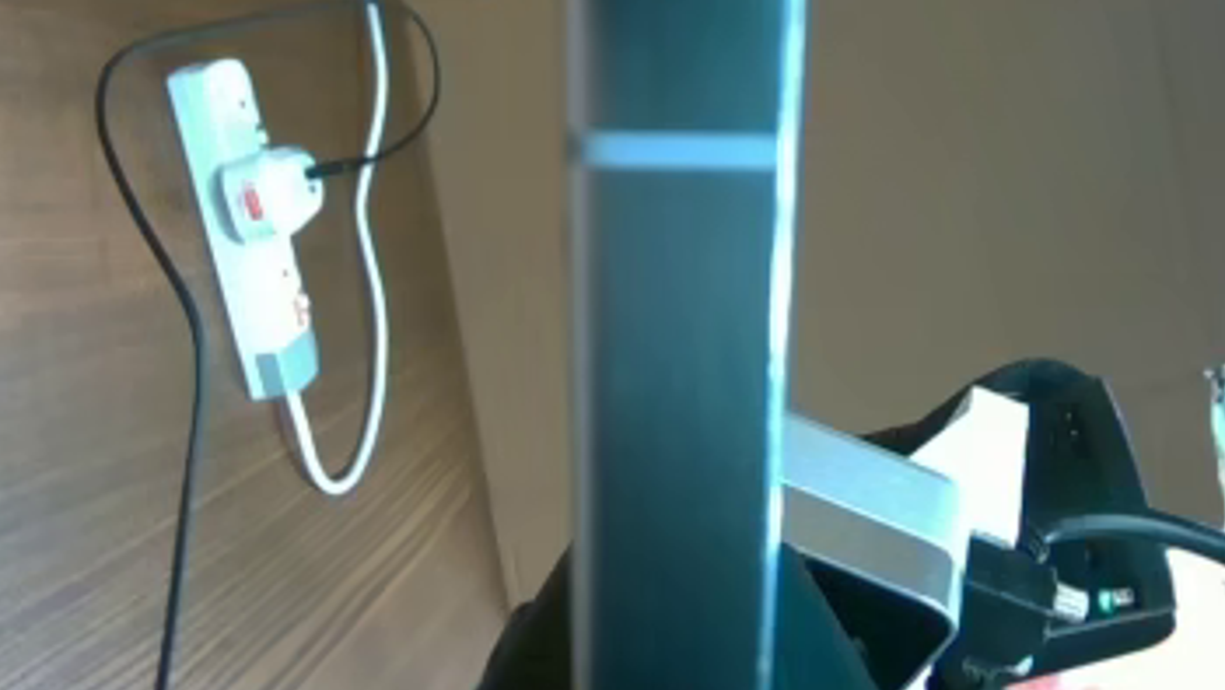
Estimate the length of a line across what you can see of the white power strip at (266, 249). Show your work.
Physical size ≈ 20.6 cm
Edges: (219, 62), (302, 388)
Size in the image = √((302 - 219)² + (388 - 62)²) = 336 px
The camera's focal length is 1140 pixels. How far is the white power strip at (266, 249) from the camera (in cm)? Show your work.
Depth = focal length × physical size / size in the image = 1140 × 20.6 / 336 = 69.9 cm
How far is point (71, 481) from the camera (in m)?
0.520
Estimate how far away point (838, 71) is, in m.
0.954
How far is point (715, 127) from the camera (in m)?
0.051
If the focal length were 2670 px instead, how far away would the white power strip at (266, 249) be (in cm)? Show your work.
Depth = focal length × physical size / size in the image = 2670 × 20.6 / 336 = 163.7 cm
